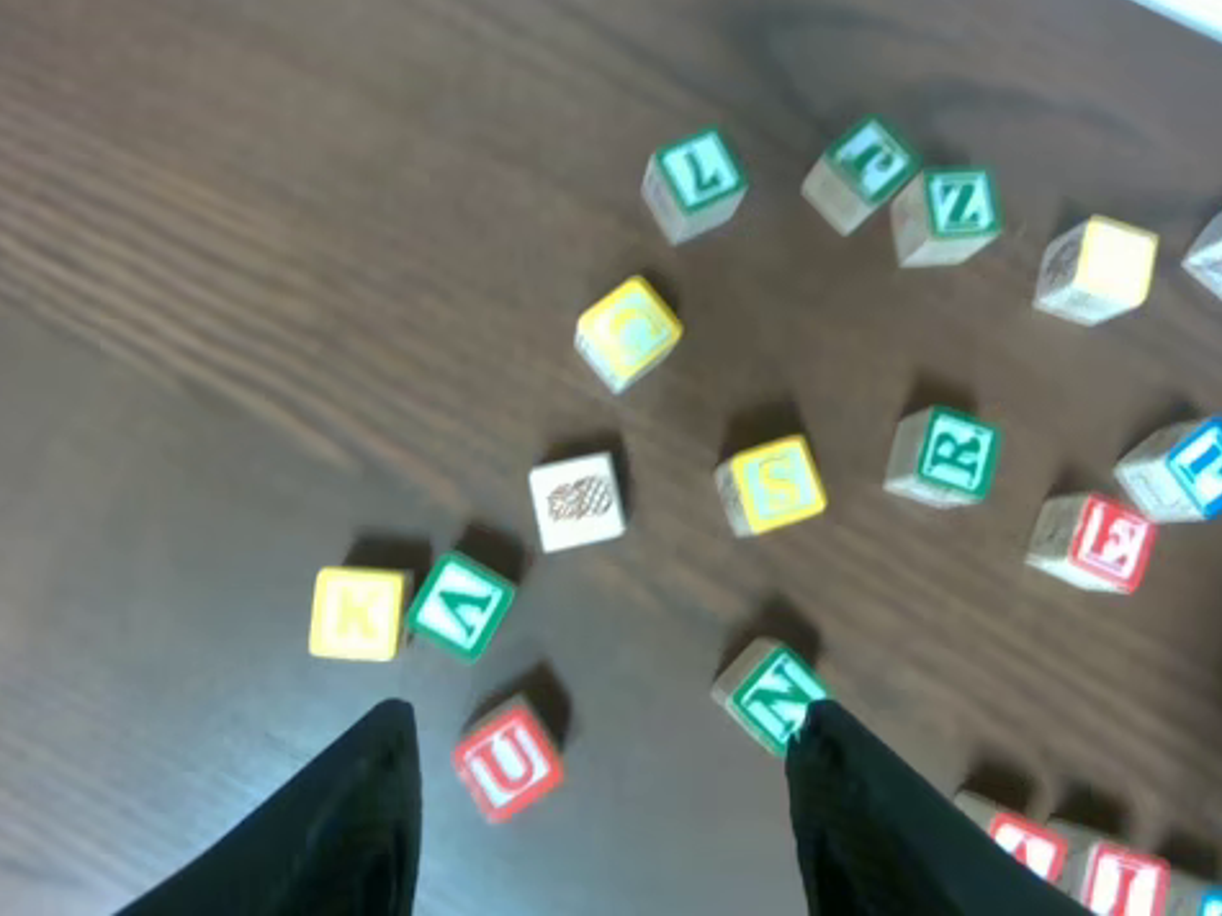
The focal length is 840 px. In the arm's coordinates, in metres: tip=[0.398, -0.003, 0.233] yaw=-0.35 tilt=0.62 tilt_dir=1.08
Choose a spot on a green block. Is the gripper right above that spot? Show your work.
Green block: at (459, 608)
Spot straight below the gripper: (536, 631)
Gap right in the image ≈ -0.029 m
Gap up in the image ≈ 0.010 m
Image right, in the arm's axes = (cos(yaw), sin(yaw)) = (cos(-0.35), sin(-0.35)) = (0.939, -0.343)
Image up, in the arm's axes = (-sin(yaw), cos(yaw)) = (0.343, 0.939)
Move = gap right * image right + gap up * image up = -0.029 * (0.939, -0.343) + 0.010 * (0.343, 0.939) = (-0.024, 0.019) m
Goal = tip + move = (0.398, -0.003) + (-0.024, 0.019) = (0.374, 0.016) m
Distance to move = sqrt((-0.024)^2 + 0.019^2) = 0.031 m
Lined up (within 0.02 m)? 0.031 >= 0.02, so no
